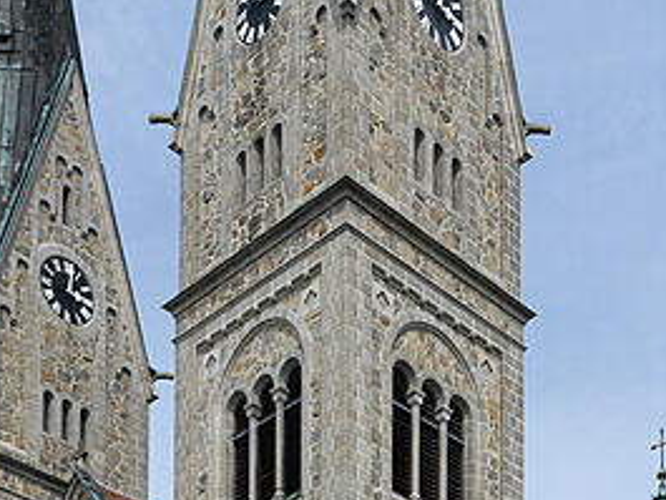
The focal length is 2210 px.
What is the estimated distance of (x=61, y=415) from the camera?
154 ft

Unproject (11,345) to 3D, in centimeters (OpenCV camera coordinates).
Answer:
(-664, 198, 4631)

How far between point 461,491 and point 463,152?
6.12 meters

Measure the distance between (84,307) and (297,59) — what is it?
12.1m

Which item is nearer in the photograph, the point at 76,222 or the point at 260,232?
the point at 260,232

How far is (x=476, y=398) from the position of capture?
3751 cm

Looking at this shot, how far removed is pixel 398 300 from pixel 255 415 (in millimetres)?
3046

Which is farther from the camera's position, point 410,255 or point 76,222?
point 76,222

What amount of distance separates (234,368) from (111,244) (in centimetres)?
1249

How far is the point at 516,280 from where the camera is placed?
39.2 meters

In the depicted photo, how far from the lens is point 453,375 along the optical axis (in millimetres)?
37226

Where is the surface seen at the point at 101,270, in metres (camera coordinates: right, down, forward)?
(-5.05, 0.44, 48.87)

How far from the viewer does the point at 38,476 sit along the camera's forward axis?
4541 centimetres

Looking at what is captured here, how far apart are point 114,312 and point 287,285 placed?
41.7 ft

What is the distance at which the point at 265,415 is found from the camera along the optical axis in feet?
120

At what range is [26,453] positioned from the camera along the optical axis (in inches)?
1792

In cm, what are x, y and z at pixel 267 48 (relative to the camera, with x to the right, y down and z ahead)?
(-114, -352, 3893)

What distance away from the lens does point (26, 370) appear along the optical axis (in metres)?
46.4

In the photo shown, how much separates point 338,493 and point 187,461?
4583mm

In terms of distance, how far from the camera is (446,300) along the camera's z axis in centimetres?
3733

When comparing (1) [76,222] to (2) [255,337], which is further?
(1) [76,222]
